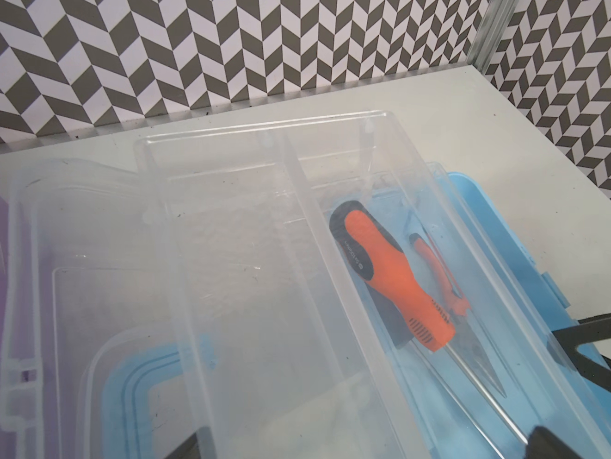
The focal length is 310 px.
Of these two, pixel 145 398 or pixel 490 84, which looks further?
pixel 490 84

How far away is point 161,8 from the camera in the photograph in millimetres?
359

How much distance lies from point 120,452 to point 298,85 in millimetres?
445

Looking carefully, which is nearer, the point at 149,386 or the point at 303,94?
the point at 149,386

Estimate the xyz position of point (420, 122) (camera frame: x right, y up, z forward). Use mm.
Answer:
(179, 152, 464)

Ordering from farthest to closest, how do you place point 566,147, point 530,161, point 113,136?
point 566,147, point 530,161, point 113,136

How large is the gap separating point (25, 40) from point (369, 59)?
40.7 cm

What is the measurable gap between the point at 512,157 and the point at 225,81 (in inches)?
16.67

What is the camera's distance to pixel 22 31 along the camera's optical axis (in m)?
0.332

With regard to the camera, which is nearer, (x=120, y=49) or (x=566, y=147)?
(x=120, y=49)

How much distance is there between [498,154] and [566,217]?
12.6 centimetres

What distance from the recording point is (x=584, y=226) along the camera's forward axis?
1.237 ft

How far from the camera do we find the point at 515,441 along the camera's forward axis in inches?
7.64

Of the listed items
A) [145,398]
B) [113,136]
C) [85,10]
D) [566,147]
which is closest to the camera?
[145,398]

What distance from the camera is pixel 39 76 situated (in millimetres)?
357

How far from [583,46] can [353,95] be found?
1.230 feet

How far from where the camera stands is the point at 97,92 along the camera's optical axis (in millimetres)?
386

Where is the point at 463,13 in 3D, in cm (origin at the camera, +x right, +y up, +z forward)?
(27.3, 34.4, 51.9)

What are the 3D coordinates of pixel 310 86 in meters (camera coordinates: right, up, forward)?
(0.013, 0.203, 0.492)

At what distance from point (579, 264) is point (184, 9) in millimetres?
533

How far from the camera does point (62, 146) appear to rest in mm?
380

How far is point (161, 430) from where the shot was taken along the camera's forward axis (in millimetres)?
228

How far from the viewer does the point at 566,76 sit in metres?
0.485
